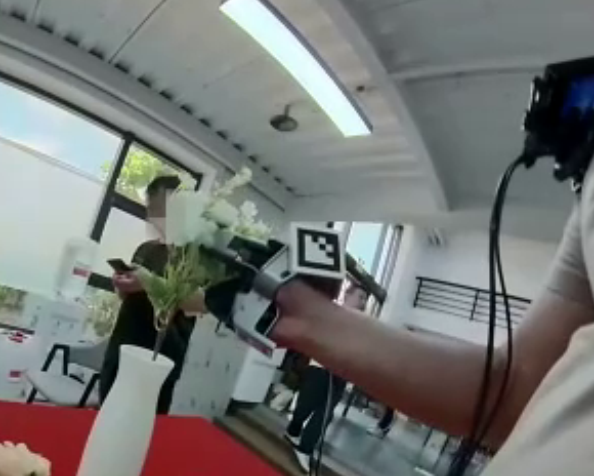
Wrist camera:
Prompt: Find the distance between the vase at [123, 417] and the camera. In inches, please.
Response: 12.2 in

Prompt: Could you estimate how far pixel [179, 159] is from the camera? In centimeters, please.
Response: 329.9 cm

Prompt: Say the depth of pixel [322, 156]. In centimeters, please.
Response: 337.8 cm

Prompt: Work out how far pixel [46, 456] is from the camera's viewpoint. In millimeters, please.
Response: 301 mm

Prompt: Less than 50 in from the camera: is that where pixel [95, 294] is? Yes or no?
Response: No

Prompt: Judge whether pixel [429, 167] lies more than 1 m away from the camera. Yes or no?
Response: Yes

